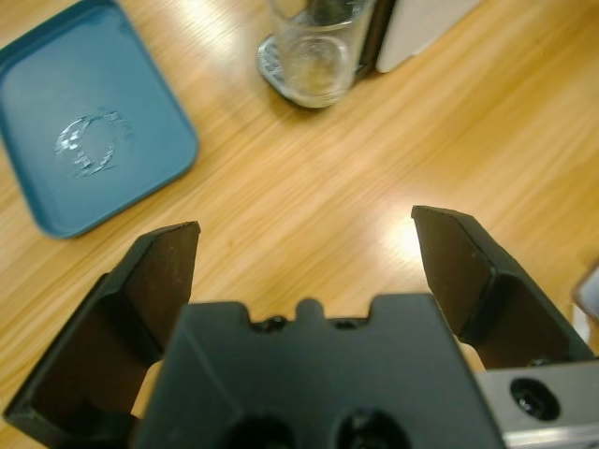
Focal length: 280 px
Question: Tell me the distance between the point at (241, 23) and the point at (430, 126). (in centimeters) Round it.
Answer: 23 centimeters

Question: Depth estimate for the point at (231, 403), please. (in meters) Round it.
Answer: 0.04 meters

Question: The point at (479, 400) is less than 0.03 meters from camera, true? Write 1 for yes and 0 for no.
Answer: 0

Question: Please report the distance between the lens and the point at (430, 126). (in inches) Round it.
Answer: 11 inches

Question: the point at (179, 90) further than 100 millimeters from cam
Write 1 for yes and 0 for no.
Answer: 1

